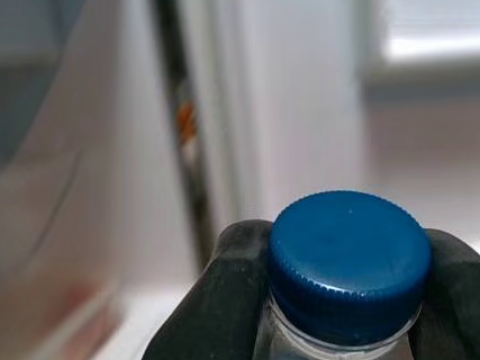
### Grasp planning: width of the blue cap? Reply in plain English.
The real width of the blue cap is roughly 0.026 meters.

